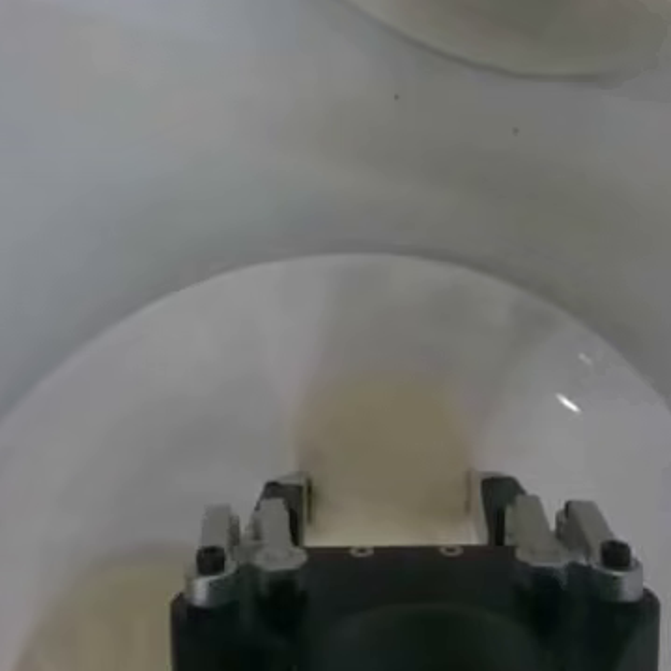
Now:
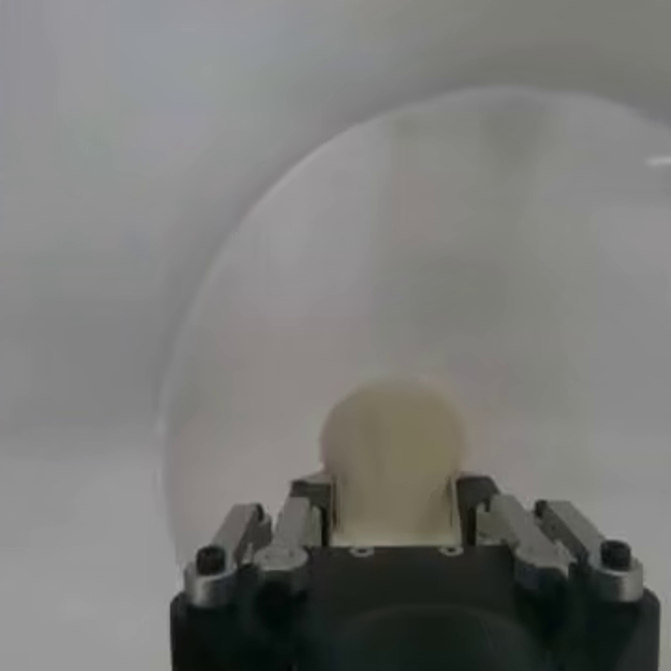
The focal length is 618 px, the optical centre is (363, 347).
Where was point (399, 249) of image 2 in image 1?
[234, 428]
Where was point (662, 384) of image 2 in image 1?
hidden
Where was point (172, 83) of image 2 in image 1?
out of view
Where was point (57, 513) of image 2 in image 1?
out of view
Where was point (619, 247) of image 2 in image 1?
[499, 439]
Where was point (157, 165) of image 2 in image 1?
out of view
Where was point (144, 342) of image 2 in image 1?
out of view
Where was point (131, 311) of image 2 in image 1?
out of view
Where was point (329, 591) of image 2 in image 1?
on the gripper
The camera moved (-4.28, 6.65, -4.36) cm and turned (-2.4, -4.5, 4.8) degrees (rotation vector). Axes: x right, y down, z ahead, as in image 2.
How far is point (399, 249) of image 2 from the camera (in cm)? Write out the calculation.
Same point in image 1: (234, 428)
Lens distortion: small
Corrected for the turn = (234, 428) rotated by (2.4, 4.5, -4.8) degrees = (290, 409)
Shift in y = 409 - 249 = 160 px
Pixels from centre = 409 - 347 = 62 px
Depth = (focal length * move down - pixels from centre * move ahead) / shift = (618 * 6.65 - 62 * (-4.36)) / 160 = (4109.7 - (-270.32)) / 160 = 4380.02 / 160 = 27.4 cm
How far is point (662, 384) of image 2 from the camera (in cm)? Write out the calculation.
Same point in image 1: hidden, so can't triangulate
Depth ≈ 29.3 cm
